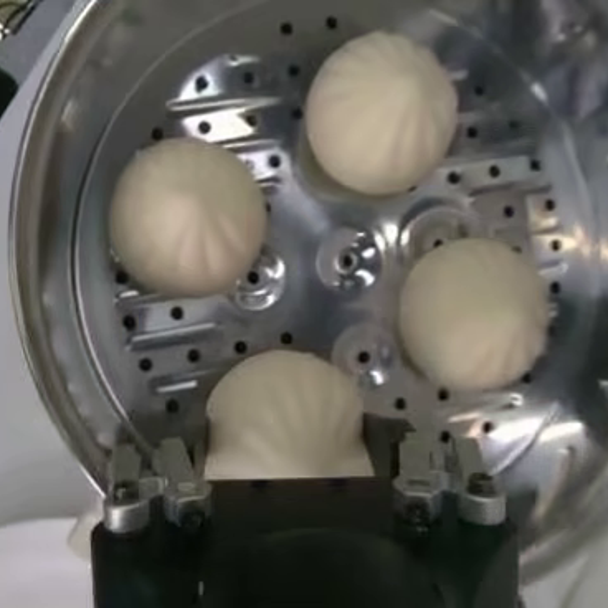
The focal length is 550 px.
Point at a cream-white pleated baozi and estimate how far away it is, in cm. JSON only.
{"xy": [189, 213], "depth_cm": 22.9}
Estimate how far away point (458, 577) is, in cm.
12.8
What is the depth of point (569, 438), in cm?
26.8
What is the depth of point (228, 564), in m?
0.128
